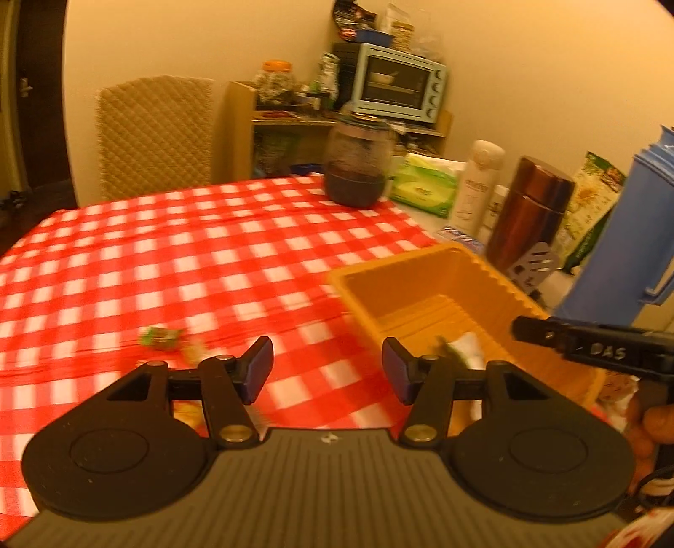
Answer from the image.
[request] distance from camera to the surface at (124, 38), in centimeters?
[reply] Roughly 78.2 cm from the viewpoint.
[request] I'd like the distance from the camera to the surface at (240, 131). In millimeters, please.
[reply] Its depth is about 1019 mm.
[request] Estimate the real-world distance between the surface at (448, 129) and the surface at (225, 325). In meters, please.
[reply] About 1.338 m, straight-line.
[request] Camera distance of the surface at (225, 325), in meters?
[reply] Estimated at 0.314 m.
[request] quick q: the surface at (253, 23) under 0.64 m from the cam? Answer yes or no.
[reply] no
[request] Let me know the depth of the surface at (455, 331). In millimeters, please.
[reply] I'd estimate 355 mm.
